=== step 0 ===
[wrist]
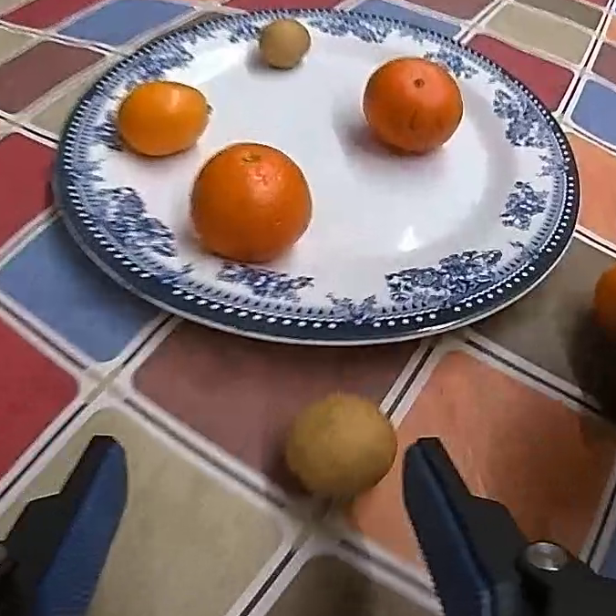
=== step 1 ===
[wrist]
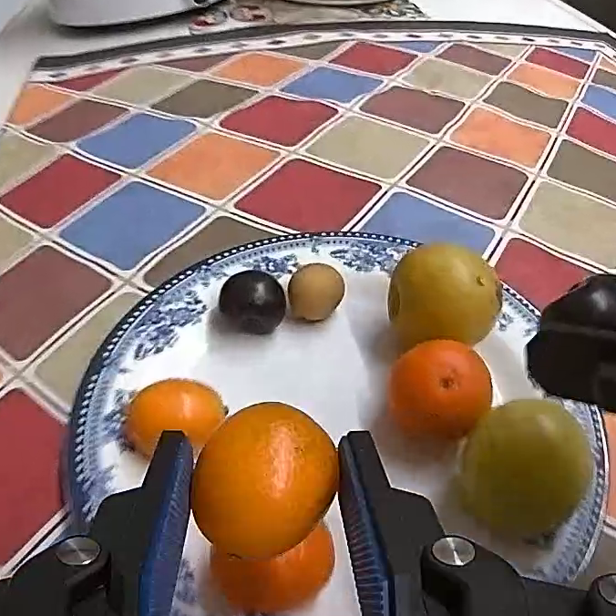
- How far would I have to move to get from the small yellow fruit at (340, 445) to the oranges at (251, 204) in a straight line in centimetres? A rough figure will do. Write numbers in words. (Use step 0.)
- eight centimetres
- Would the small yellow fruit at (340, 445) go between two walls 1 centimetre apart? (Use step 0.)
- nope
